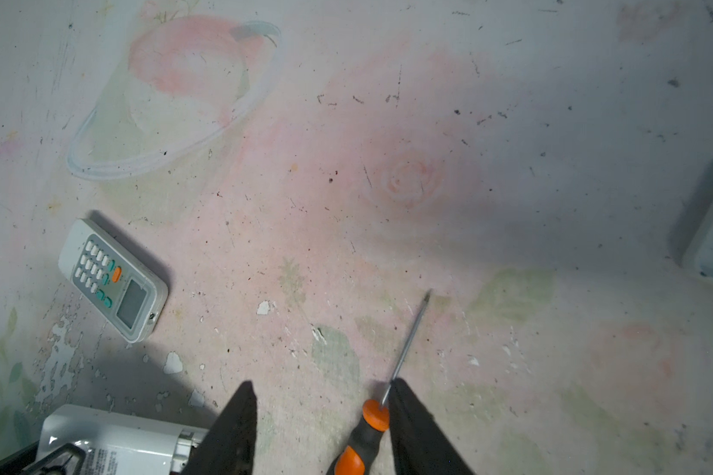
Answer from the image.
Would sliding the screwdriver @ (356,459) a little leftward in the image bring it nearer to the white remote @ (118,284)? yes
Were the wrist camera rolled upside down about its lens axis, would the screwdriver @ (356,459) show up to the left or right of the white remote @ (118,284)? left
